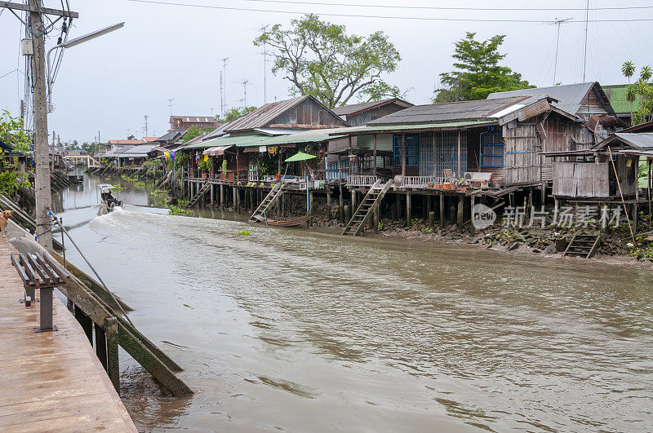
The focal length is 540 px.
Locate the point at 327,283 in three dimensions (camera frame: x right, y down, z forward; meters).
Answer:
(0.03, 1.78, 14.36)

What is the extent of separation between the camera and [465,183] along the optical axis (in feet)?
64.3

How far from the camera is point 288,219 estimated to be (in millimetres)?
25719

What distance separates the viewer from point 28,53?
10508 millimetres

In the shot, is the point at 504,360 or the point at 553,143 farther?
the point at 553,143

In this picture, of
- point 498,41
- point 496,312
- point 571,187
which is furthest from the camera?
point 498,41

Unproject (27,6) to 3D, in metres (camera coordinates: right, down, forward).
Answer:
(-5.77, -4.06, 10.42)

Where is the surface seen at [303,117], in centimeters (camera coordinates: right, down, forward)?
(-164, -702, 3809)

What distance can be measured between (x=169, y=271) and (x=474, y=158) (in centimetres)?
1274

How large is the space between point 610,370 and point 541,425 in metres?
2.49

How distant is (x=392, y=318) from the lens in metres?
11.2

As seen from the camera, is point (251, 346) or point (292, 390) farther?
point (251, 346)

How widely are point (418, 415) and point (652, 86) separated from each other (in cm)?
3238

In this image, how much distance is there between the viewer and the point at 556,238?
58.6 ft

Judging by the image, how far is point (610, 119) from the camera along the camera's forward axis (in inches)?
1117

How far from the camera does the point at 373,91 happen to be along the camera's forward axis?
49.7 metres

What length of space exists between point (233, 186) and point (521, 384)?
92.9ft

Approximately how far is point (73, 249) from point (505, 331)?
16.6 metres

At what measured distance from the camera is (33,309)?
7.68 meters

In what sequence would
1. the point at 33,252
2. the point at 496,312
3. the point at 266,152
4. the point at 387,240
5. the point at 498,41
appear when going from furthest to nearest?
the point at 498,41
the point at 266,152
the point at 387,240
the point at 496,312
the point at 33,252

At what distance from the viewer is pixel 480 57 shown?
41.1 metres

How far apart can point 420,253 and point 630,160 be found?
23.9ft
